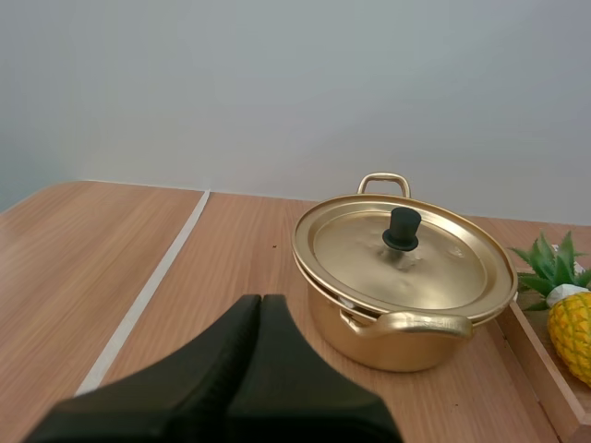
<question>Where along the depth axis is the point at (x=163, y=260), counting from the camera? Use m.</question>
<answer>~0.364 meters</answer>
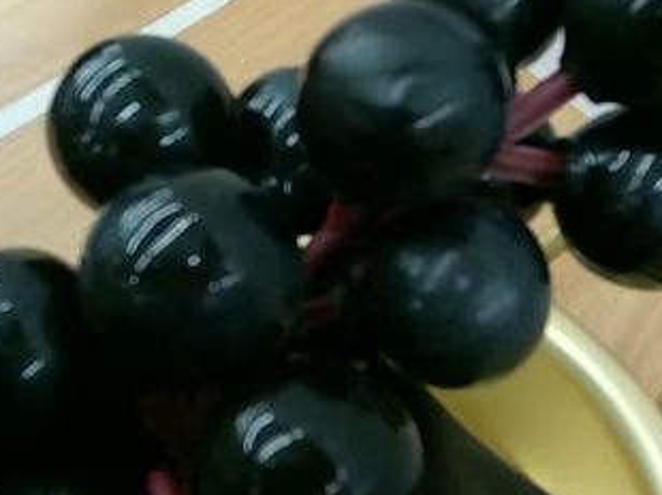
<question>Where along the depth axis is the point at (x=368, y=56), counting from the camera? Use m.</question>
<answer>~0.092 meters</answer>
